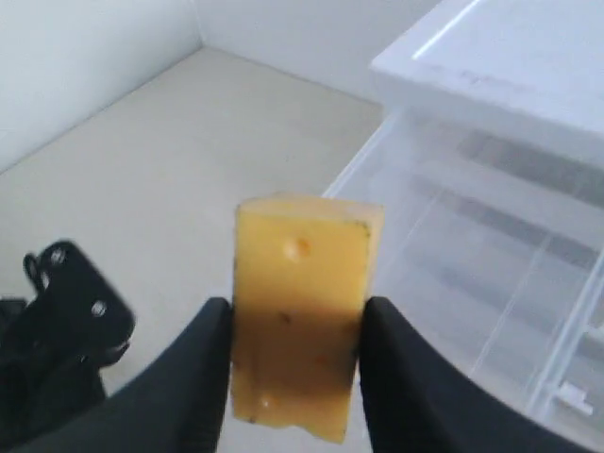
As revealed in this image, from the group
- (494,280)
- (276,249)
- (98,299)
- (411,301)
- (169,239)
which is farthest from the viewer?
(169,239)

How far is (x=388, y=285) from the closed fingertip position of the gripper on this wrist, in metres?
0.32

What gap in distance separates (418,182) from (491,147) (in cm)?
6.2

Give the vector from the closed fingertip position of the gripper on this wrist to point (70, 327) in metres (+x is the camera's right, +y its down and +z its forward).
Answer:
(-0.117, 0.030, 0.120)

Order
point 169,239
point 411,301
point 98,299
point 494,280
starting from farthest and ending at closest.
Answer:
1. point 169,239
2. point 411,301
3. point 494,280
4. point 98,299

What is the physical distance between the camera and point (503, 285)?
332mm

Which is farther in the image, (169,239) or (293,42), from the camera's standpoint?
(293,42)

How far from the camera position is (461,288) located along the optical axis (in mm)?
364

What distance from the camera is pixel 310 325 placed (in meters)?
0.10

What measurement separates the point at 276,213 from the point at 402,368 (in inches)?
1.56

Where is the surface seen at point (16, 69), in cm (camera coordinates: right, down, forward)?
(-39.7, -19.2, 65.6)

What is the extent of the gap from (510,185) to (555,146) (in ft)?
0.17

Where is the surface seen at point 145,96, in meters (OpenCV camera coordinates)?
(-0.264, -0.188, 0.798)

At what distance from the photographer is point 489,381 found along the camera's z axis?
1.281 ft

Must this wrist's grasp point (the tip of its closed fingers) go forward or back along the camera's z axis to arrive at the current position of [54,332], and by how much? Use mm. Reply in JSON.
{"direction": "forward", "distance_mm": 122}

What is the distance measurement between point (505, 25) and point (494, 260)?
0.15 metres

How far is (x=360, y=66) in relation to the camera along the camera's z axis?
0.66 metres

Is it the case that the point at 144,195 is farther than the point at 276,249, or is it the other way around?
the point at 144,195

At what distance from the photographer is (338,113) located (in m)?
0.68

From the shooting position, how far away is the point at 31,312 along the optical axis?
0.24 m

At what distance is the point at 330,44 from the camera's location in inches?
26.49

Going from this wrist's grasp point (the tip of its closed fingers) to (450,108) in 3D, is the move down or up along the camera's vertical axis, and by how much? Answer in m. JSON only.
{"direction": "up", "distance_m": 0.086}

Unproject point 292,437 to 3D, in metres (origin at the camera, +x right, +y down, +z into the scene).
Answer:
(-0.007, 0.188, 0.383)

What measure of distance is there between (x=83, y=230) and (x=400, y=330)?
57.1 centimetres

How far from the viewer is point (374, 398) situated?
0.337ft

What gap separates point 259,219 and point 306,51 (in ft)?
2.16

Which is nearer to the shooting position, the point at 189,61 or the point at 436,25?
the point at 436,25
